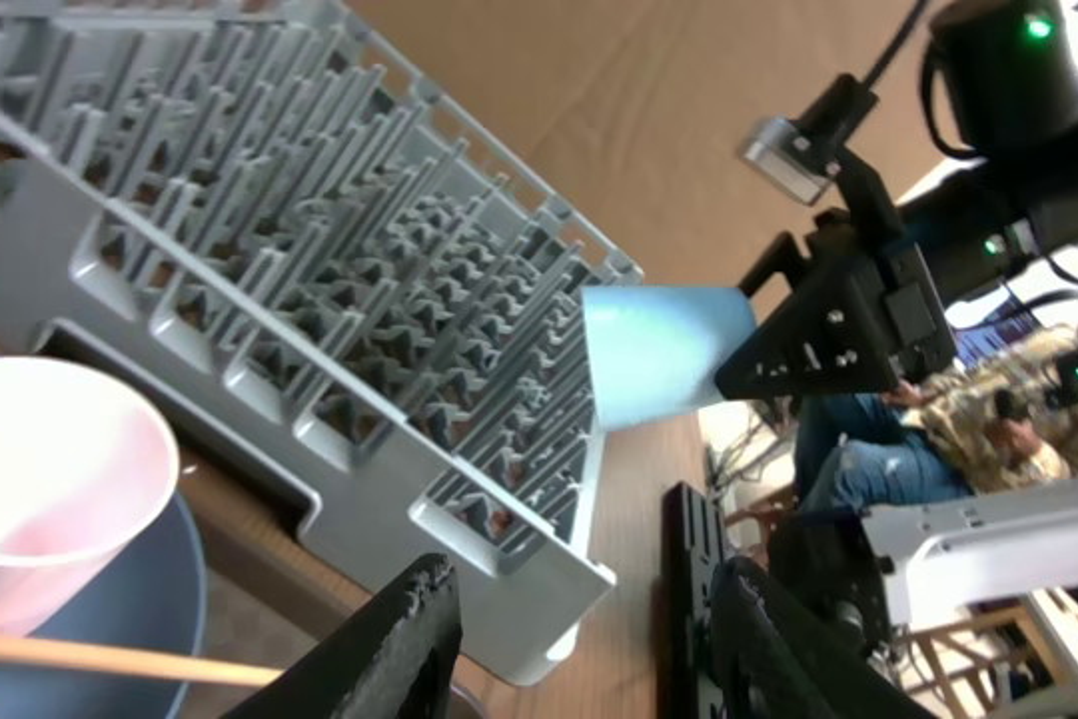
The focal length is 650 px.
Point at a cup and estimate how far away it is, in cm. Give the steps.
Position in the image: (56, 442)
Opposite edges: (58, 362), (58, 608)
Size in the image = 608 - 362 = 246 px
Physical size: about 8.2 cm
Depth = focal length * physical size / size in the image = 650 * 8.2 / 246 = 21.7 cm
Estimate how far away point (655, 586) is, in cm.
54.7
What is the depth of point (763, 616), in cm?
7.2
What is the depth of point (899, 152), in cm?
83.0
